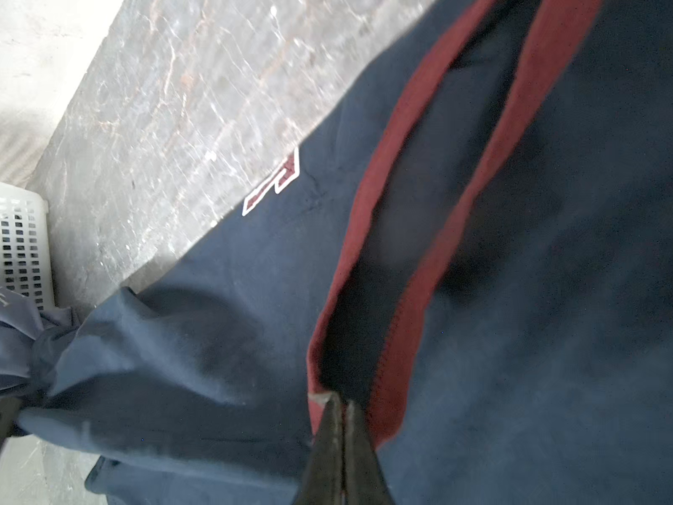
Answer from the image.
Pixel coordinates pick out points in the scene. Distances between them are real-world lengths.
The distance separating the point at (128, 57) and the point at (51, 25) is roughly 5.0 in.
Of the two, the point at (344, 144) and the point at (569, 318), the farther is the point at (344, 144).
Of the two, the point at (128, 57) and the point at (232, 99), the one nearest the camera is the point at (232, 99).
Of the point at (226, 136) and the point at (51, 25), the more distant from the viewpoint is the point at (51, 25).
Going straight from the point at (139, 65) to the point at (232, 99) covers 6.0 in.
